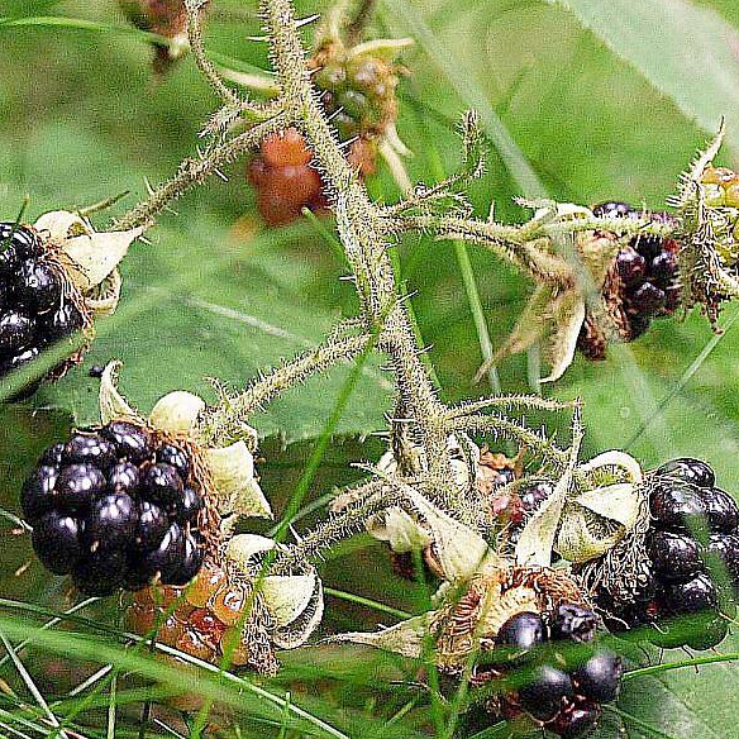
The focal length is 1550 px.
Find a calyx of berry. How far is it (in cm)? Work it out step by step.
Location: (472, 614)
Opposite edges: (330, 639), (571, 576)
Apparent size = sqrt((571 - 330)^2 + (639 - 576)^2) = 249 px
Real size ≈ 2.2 cm
Depth = focal length * real size / apparent size = 1550 * 2.2 / 249 = 13.7 cm
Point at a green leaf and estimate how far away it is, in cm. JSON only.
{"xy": [165, 289], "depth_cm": 17.1}
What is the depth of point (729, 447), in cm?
17.9
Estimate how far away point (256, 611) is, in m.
0.136
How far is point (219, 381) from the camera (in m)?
0.159
